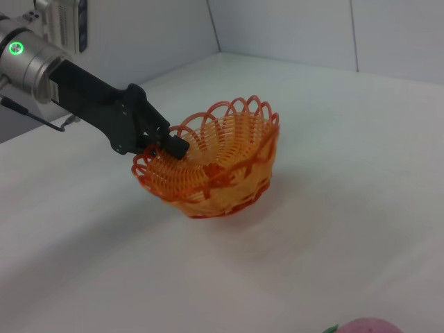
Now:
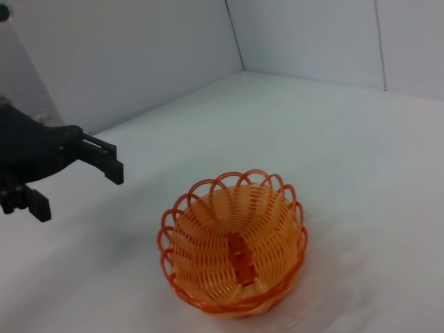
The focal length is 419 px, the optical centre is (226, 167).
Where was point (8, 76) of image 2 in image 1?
out of view
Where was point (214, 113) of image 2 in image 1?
[190, 93]
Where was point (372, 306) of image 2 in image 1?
[337, 269]
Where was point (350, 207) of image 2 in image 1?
[320, 180]
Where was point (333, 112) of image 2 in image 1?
[306, 91]
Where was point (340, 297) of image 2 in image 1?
[307, 261]
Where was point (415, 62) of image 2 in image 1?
[385, 43]
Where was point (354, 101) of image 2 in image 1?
[327, 82]
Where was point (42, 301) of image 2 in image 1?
[15, 273]
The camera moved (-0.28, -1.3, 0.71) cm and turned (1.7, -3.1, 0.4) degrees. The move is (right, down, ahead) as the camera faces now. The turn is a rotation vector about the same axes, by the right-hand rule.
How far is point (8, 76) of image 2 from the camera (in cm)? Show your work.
In image 1: out of view, so can't triangulate
Estimated depth ~ 76.7 cm
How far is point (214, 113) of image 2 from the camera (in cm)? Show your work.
In image 1: (190, 93)
Lens distortion: small
With the camera's turn undone = (190, 93) rotated by (-1.7, 3.1, -0.4) degrees = (212, 106)
Shift in y = 106 - 113 = -7 px, too small to triangulate
Estimated depth ~ 73.5 cm
